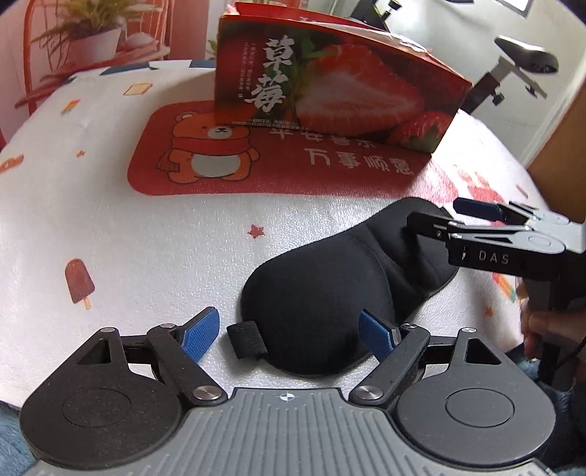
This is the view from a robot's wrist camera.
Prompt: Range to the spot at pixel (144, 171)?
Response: approximately 225 millimetres

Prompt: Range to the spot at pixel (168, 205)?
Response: approximately 208 millimetres

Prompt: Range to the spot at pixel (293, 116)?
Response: approximately 286 millimetres

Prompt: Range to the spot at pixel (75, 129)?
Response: approximately 249 millimetres

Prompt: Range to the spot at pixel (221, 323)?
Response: approximately 164 millimetres

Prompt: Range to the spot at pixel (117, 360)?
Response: approximately 69 millimetres

